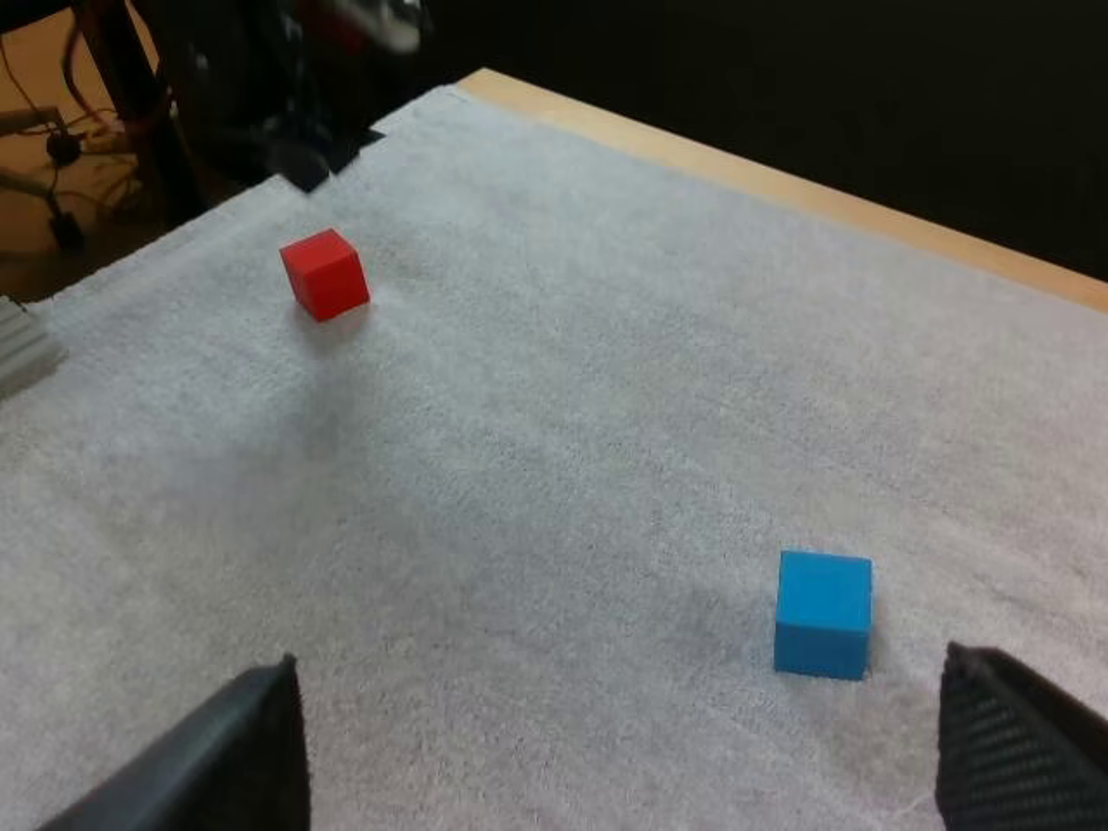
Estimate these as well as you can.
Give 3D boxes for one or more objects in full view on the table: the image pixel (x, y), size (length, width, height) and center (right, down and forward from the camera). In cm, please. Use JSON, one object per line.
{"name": "blue cube", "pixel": [824, 601], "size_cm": [4.2, 4.0, 3.7], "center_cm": [12.1, 9.3, 47.6]}

